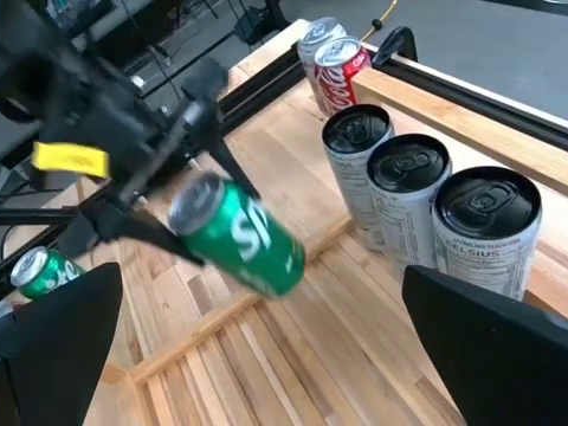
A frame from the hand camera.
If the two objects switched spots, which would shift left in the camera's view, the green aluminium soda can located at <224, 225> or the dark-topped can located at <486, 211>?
the dark-topped can
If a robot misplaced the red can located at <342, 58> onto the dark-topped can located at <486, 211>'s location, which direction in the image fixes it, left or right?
left
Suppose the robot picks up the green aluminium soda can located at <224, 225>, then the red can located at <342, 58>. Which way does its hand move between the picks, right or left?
right
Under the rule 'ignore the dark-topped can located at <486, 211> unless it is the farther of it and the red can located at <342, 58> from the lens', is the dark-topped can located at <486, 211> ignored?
yes
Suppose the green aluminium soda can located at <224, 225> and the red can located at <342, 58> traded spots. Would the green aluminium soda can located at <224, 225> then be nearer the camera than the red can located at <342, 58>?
no
